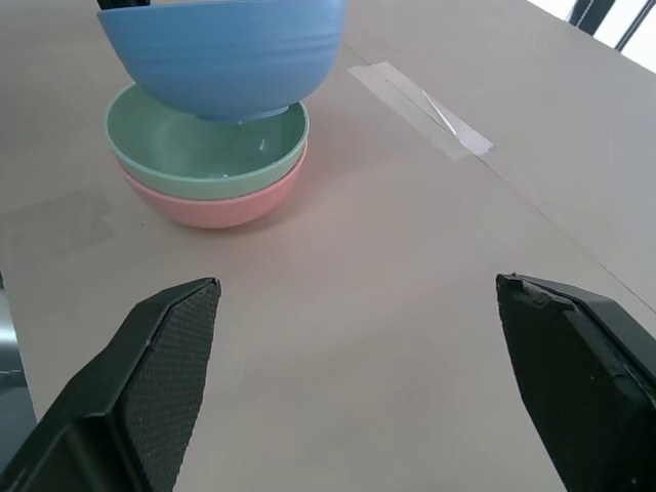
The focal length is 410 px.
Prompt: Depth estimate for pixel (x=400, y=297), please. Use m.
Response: I'd estimate 0.28 m.

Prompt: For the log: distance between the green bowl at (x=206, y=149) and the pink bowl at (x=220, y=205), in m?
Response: About 0.09 m.

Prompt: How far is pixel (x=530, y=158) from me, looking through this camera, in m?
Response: It's roughly 0.40 m from the lens.

